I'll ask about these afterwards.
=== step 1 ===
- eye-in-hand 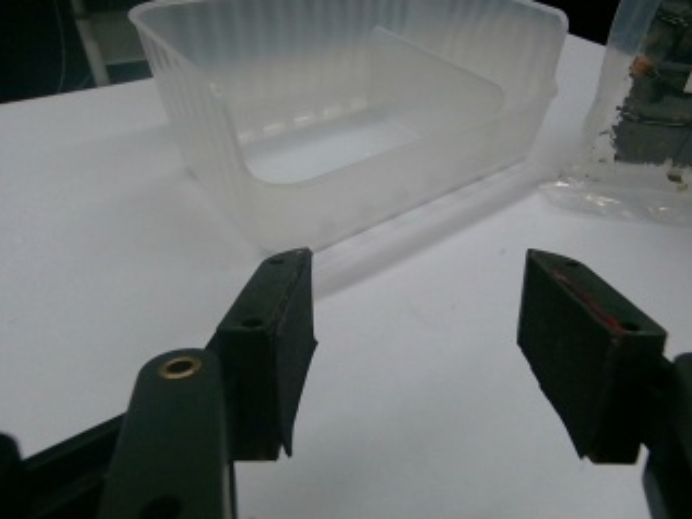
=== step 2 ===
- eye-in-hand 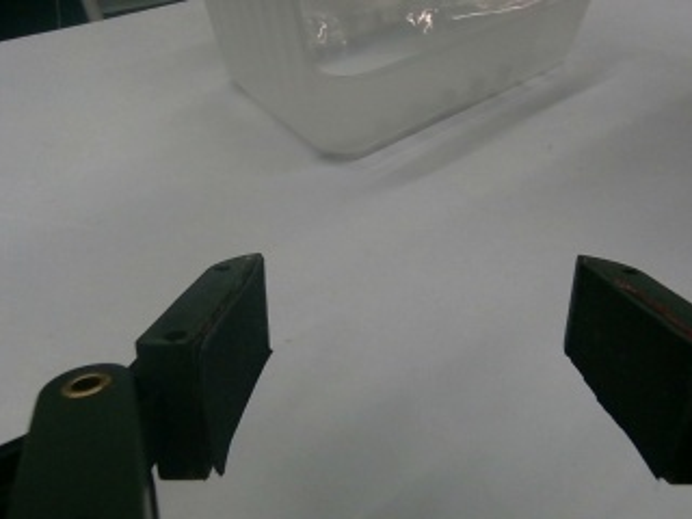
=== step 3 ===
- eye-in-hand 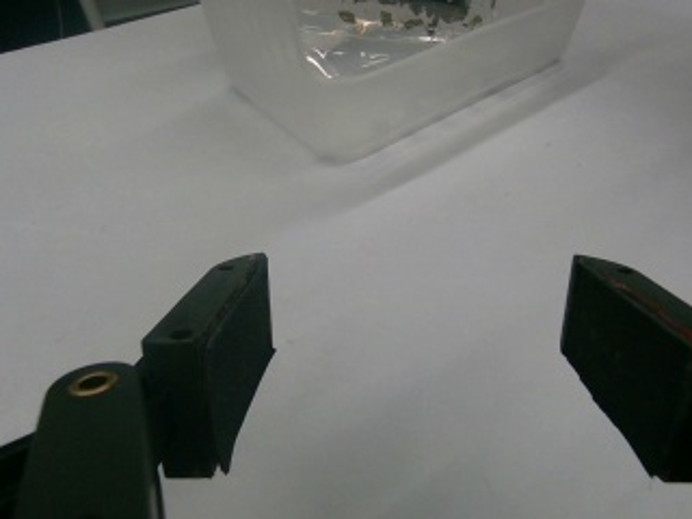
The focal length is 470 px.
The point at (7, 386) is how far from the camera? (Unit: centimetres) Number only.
17.9

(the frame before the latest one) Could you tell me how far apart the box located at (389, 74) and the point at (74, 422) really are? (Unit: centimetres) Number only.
20.7

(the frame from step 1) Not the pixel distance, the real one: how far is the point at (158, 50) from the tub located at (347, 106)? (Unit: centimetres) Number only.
16.8

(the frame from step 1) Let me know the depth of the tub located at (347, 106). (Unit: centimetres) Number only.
36.7

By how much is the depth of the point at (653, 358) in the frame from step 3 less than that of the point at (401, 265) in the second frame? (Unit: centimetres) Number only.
13.6

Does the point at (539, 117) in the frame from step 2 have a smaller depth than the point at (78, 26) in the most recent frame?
Yes

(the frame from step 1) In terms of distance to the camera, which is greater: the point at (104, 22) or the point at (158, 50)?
point at (104, 22)

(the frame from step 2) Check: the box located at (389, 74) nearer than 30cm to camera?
Yes

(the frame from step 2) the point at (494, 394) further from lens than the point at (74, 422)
Yes

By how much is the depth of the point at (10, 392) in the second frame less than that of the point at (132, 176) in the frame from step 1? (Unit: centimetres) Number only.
13.1

